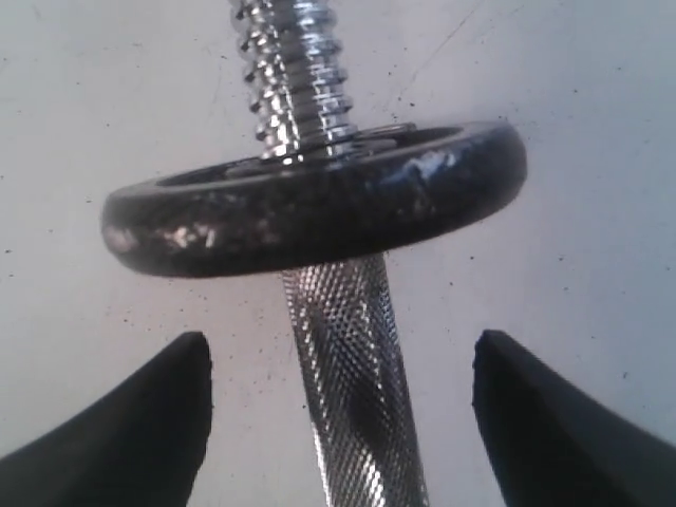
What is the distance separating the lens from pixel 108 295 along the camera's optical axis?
0.170m

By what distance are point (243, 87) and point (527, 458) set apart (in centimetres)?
12.1

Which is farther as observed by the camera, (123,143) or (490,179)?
(123,143)

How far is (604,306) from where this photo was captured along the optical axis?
16.6cm

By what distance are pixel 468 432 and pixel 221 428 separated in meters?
0.081

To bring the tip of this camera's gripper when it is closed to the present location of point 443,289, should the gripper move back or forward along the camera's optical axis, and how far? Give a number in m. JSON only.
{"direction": "forward", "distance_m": 0.044}

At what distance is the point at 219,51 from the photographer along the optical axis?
0.507 feet

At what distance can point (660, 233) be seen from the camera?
164mm

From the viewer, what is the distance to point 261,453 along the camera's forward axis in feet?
0.575

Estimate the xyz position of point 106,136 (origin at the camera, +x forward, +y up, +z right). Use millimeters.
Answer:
(160, 28, -70)

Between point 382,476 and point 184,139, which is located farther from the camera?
point 184,139

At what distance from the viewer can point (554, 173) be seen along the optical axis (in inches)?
6.32

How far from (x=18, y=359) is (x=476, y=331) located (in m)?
0.150

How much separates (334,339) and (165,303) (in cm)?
8.0

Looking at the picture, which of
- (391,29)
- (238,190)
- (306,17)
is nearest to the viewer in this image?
(238,190)

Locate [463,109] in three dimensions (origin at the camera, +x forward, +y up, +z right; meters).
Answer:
(0.156, 0.036, 0.038)

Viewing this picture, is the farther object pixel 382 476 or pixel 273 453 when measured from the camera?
pixel 273 453

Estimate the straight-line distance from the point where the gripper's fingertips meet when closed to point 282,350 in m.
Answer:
0.056

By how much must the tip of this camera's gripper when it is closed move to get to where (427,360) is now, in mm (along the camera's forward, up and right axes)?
(45, -9, 27)

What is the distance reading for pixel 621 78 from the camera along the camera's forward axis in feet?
0.519

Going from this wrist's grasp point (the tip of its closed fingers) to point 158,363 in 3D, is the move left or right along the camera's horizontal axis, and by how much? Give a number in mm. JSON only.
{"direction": "left", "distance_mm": 35}

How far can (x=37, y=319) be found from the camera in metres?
0.171

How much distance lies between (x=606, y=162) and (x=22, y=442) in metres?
0.208

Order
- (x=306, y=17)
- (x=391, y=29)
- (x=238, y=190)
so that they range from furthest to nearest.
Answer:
(x=391, y=29)
(x=306, y=17)
(x=238, y=190)

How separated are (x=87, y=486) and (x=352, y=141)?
7.6cm

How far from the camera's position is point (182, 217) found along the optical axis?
0.078 meters

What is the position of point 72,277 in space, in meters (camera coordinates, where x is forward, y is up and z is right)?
(0.170, -0.015, -0.085)
